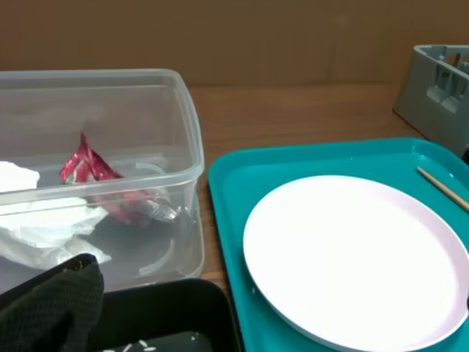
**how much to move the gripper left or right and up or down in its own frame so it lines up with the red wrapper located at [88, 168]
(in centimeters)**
18.2 cm to the left; 10.5 cm down.

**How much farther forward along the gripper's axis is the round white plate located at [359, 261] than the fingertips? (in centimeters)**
17.3 cm.

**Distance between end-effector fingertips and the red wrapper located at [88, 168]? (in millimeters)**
312 mm.

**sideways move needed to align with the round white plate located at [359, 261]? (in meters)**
0.060 m to the right.

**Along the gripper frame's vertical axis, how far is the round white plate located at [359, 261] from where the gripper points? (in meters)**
0.159 m down.

